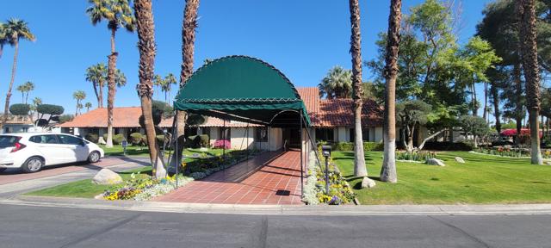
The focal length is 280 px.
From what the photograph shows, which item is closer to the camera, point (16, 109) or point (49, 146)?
point (49, 146)

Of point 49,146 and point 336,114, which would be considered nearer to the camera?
point 49,146

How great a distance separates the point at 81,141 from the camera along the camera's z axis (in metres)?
13.9

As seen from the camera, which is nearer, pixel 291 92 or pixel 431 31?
pixel 291 92

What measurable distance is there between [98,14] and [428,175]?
28611 millimetres

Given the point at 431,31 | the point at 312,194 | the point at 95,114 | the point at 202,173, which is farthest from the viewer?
the point at 95,114

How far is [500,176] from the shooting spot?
10.4m

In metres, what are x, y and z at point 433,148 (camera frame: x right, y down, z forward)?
(14.23, 2.21, 25.61)

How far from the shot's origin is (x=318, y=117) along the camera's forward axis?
2578cm

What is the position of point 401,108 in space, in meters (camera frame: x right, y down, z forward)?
(8.44, -1.01, 19.03)

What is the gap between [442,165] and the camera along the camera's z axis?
511 inches

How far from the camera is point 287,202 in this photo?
672cm

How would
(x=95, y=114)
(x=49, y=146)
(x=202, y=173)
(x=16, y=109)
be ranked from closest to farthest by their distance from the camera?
(x=202, y=173), (x=49, y=146), (x=95, y=114), (x=16, y=109)

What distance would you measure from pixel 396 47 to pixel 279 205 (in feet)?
19.4

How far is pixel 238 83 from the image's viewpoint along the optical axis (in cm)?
781

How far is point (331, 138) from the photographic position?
2570 cm

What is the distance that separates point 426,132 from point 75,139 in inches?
1067

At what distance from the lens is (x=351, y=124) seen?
2439 centimetres

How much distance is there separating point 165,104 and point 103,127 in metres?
14.1

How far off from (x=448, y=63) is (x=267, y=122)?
15753mm

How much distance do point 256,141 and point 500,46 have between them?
2678cm

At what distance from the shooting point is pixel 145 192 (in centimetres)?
729

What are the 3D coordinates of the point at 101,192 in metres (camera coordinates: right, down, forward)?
(-4.65, 1.82, 7.58)
